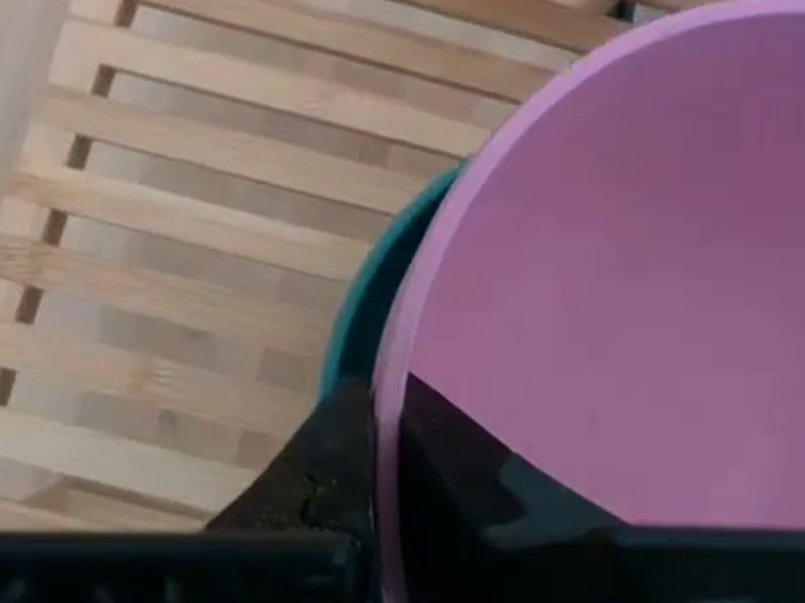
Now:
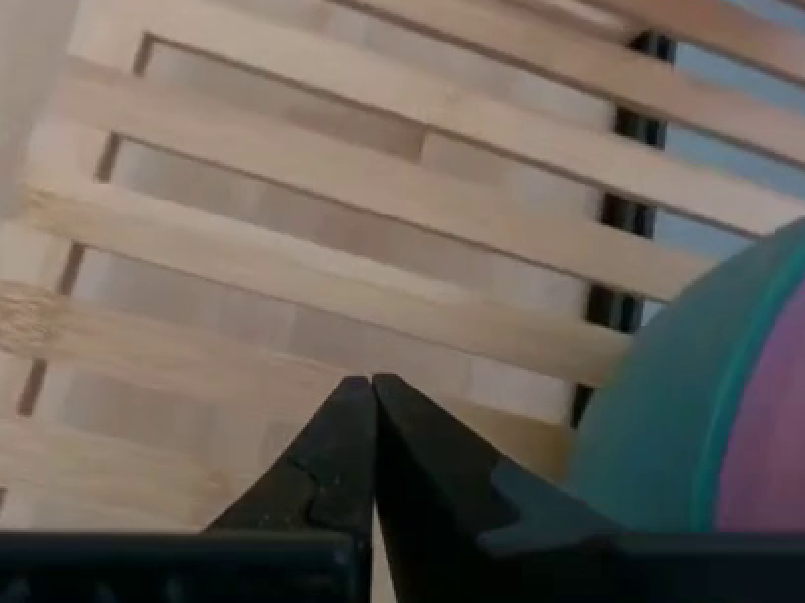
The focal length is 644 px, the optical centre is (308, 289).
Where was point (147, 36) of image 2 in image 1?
[102, 67]
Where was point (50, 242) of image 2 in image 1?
[35, 209]
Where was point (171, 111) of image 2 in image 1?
[118, 117]
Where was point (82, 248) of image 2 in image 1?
[62, 213]
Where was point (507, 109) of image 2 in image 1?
[368, 102]
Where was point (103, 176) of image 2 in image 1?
[74, 164]
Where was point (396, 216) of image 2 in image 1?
[279, 184]
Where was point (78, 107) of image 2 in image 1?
[55, 118]
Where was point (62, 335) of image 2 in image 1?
[45, 269]
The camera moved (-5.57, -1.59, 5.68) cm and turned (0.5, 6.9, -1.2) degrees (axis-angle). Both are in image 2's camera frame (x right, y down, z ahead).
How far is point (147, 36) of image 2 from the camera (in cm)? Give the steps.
Same point in image 1: (102, 67)
Lens distortion: small
Without the rotation = (102, 67) rotated by (-0.5, -6.9, 1.2) degrees = (18, 58)
Shift in x = 18 - 147 = -129 px
Pixels from centre = 18 - 308 = -290 px
Depth = (focal length * move right - pixels from centre * move ahead) / shift = (644 * (-5.57) - (-290) * 5.68) / (-129) = (-3587.08 - (-1647.2)) / (-129) = -1939.88 / (-129) = 15.0 cm
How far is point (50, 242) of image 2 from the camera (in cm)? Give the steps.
Same point in image 1: (35, 209)
Lens distortion: small
Without the rotation = (35, 209) rotated by (-0.5, -6.9, 1.2) degrees = (-60, 203)
Shift in x = -60 - 50 = -110 px
Pixels from centre = -60 - 308 = -368 px
Depth = (focal length * move right - pixels from centre * move ahead) / shift = (644 * (-5.57) - (-368) * 5.68) / (-110) = (-3587.08 - (-2090.24)) / (-110) = -1496.84 / (-110) = 13.6 cm
